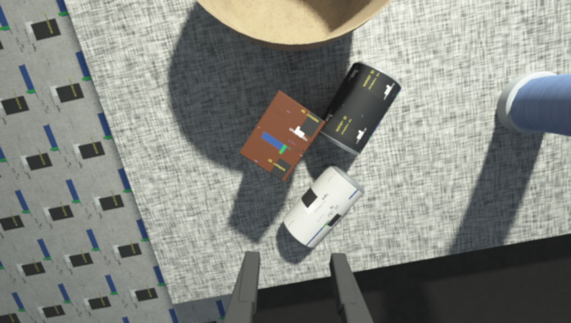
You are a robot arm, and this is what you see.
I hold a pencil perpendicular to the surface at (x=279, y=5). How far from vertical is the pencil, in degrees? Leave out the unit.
0

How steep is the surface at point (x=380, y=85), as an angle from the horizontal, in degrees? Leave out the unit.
2

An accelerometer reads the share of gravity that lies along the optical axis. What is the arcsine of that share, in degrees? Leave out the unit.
77

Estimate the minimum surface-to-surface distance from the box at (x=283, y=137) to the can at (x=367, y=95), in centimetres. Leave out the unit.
0.8

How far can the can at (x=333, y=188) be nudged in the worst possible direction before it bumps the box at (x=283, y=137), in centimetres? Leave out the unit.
5.6

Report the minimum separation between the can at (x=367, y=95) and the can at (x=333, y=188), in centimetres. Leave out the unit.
2.8

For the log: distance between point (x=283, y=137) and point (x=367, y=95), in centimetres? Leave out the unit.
13.3

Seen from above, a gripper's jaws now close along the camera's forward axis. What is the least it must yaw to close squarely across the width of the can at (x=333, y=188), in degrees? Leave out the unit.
51

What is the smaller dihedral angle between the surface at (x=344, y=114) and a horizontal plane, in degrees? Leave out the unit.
29

